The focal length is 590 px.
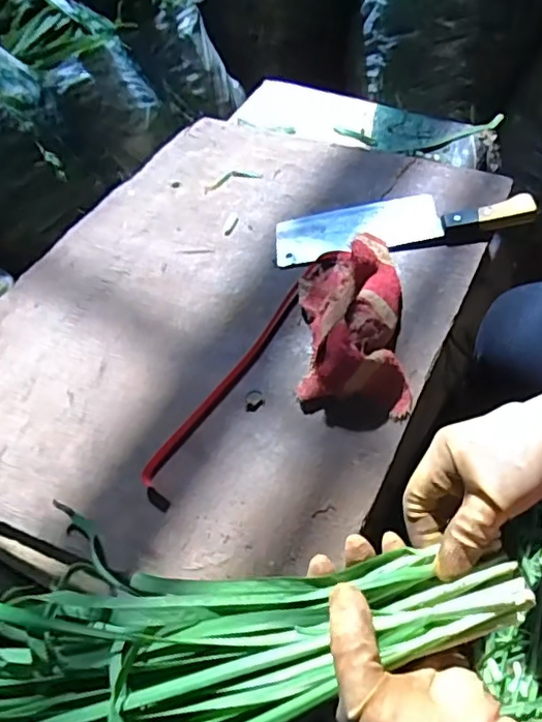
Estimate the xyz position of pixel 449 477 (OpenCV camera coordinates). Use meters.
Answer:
(0.112, 0.072, 0.341)

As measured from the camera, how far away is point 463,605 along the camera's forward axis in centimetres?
31.6

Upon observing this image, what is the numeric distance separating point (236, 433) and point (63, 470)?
14.9cm

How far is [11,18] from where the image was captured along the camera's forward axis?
2.883ft

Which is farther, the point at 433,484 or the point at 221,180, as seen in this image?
the point at 221,180

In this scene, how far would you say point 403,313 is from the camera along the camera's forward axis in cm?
55.2

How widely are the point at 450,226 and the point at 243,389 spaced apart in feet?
0.865

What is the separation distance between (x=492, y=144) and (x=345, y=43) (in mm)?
589

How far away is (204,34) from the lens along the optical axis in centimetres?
100.2

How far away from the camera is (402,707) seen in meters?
0.282

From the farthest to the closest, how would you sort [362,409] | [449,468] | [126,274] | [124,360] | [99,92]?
1. [99,92]
2. [126,274]
3. [124,360]
4. [362,409]
5. [449,468]

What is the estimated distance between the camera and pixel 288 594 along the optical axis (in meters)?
0.337

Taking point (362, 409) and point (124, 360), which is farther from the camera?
point (124, 360)

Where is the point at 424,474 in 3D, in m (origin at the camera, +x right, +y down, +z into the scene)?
(0.098, 0.070, 0.346)

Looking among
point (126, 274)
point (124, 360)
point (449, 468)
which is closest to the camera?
point (449, 468)

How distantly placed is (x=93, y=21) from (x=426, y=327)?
67.7 centimetres

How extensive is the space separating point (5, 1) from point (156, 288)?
0.507 meters

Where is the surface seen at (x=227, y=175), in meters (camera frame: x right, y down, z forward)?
(-0.038, -0.217, 0.728)

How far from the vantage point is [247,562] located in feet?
1.506

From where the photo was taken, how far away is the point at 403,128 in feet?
2.359

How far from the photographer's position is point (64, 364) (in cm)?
61.9

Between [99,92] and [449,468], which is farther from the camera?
[99,92]

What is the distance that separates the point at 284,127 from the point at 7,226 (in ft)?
1.299
